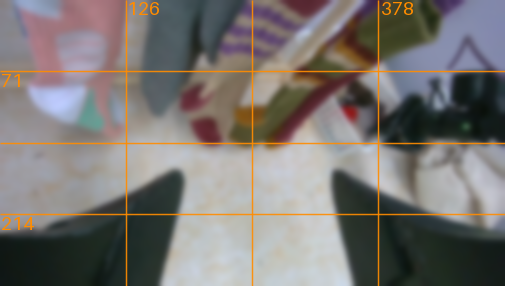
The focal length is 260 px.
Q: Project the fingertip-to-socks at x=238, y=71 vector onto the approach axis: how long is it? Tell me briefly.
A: 136 mm from the fingertips.
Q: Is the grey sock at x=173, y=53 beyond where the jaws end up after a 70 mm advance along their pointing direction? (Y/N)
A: Y
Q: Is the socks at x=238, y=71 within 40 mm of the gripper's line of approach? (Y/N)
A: Y
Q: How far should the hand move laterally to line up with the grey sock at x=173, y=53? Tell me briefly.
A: Something like 80 mm left.
